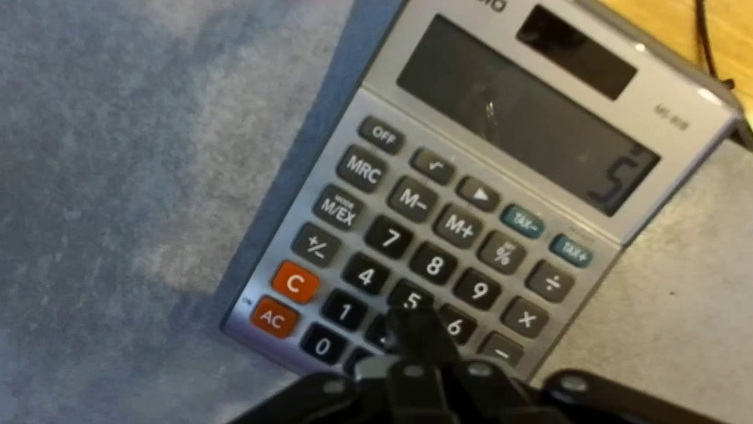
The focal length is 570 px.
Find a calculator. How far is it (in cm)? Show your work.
Position in the image: (529, 125)
Edges: (336, 123), (601, 279)
Size in pixels = √((601 − 336)² + (279 − 123)²) = 308 px
Real size ≈ 10.2 cm
Depth = focal length × real size ÷ size in pixels = 570 × 10.2 ÷ 308 = 18.9 cm
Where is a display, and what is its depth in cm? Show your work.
Position in the image: (459, 76)
Edges: (416, 48), (636, 186)
Size in pixels = √((636 − 416)² + (186 − 48)²) = 260 px
Real size ≈ 8.3 cm
Depth = focal length × real size ÷ size in pixels = 570 × 8.3 ÷ 260 = 18.2 cm
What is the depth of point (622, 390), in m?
0.12
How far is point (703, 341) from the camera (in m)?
0.21
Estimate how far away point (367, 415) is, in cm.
12.2
